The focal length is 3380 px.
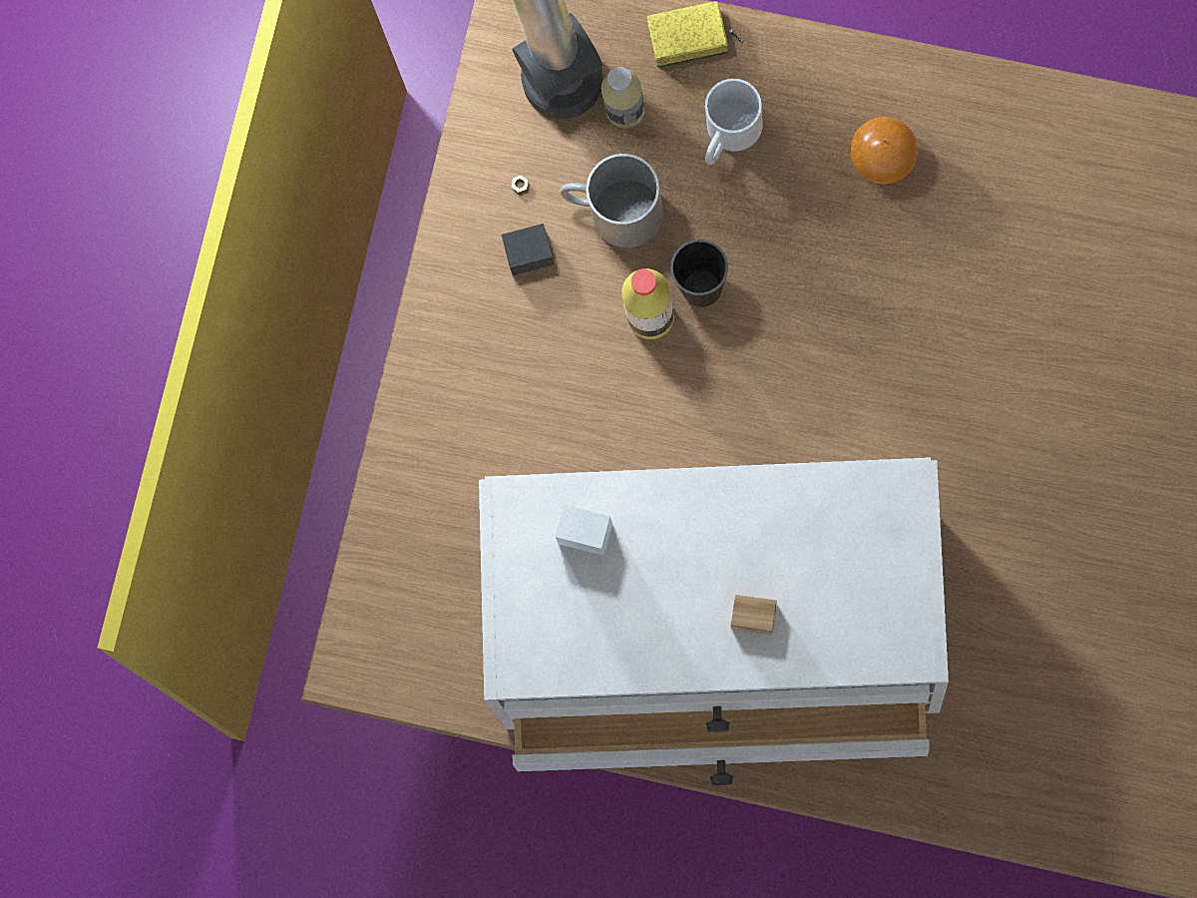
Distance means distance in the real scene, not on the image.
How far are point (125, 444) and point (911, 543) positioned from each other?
156.9 centimetres

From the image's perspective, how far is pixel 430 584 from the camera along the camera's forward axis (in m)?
4.20

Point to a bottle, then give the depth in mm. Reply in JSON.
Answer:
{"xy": [647, 303], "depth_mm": 4099}

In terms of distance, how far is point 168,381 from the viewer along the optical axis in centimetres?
407.2

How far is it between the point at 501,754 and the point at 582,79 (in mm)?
1112

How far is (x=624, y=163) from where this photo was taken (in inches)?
165.51

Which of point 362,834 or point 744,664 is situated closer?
point 744,664

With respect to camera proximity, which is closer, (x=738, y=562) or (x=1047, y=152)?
(x=738, y=562)

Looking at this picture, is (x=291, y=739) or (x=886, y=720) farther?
(x=291, y=739)

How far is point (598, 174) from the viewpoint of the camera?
4.20 m

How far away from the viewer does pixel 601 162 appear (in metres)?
4.17

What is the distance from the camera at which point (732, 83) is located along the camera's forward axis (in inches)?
166.44

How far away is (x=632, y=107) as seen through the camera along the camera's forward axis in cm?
422.5

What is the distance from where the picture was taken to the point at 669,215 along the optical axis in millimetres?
4272

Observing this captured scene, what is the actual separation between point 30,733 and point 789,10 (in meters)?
1.56

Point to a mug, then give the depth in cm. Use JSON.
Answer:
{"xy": [732, 117], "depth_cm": 428.8}

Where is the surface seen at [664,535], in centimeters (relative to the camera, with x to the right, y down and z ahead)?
(7.7, 10.0, 389.6)

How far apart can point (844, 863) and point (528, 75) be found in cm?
129.9

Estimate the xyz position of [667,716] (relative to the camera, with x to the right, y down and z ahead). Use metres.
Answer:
(0.083, 0.320, 4.035)
